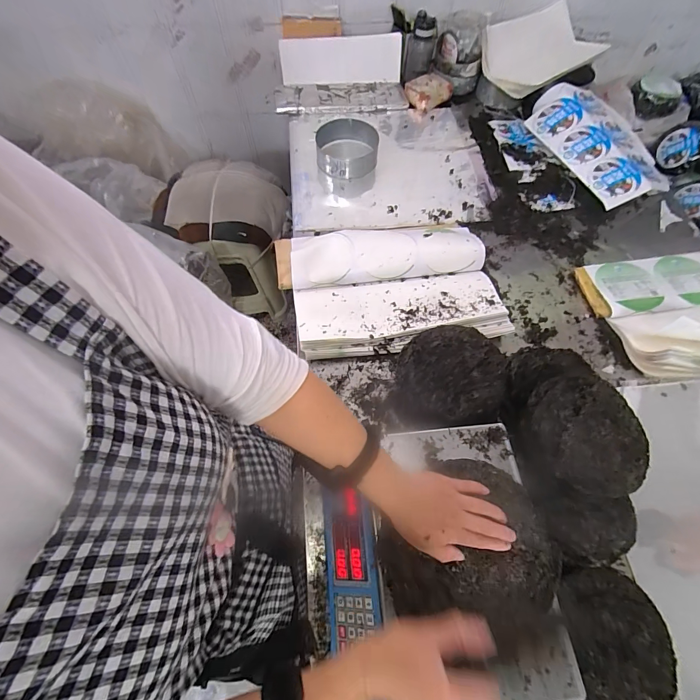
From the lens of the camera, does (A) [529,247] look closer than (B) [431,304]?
No

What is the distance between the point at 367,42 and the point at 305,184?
2.018 feet

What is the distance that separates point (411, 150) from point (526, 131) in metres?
0.406

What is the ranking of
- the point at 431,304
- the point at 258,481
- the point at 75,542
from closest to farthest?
the point at 75,542 < the point at 258,481 < the point at 431,304

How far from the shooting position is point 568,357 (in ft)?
2.458

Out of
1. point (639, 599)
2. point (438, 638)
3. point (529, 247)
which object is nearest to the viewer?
point (438, 638)

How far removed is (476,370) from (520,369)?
148 mm

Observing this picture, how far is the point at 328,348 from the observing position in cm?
79.0

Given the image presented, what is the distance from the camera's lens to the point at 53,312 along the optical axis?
0.163 m

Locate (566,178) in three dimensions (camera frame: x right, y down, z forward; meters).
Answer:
(0.674, -0.535, 1.082)

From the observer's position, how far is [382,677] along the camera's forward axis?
0.309 meters

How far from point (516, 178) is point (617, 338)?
58.2 centimetres

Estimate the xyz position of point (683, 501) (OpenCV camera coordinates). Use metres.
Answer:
(0.718, 0.327, 0.746)

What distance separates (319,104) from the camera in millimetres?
1210

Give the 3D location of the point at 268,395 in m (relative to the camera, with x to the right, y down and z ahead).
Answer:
(-0.076, 0.042, 0.320)

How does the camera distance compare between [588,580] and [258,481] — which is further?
[588,580]

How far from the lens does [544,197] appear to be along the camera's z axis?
3.502 feet

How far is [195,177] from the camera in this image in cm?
129.9

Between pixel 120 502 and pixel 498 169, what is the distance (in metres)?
1.290

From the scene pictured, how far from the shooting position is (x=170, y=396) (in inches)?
8.73

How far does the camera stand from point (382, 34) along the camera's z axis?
4.055 ft

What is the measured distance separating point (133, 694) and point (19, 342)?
0.192m

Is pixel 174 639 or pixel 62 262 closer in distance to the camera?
pixel 62 262
